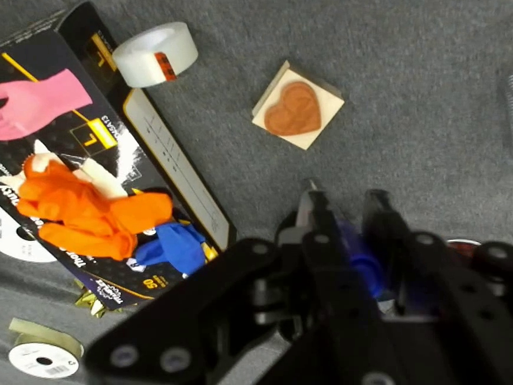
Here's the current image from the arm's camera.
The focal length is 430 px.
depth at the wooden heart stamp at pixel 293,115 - 13.0in.
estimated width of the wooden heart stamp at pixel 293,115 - 1.6in.
